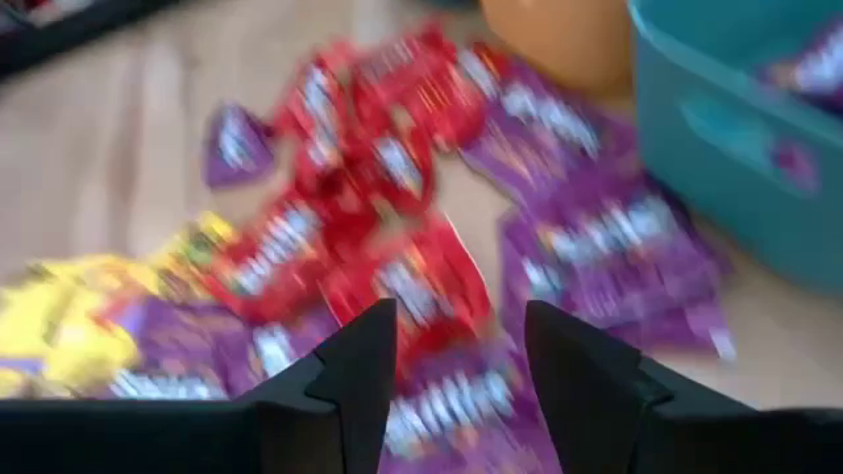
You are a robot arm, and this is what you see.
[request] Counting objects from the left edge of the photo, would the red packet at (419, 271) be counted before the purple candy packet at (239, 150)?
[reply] No
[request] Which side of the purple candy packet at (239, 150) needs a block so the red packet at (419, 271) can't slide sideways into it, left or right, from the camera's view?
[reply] Right
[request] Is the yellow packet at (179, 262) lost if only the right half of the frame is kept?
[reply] Yes
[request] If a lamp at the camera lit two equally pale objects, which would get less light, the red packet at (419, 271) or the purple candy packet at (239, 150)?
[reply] The purple candy packet
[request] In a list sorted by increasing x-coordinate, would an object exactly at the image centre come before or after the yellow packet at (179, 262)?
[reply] After
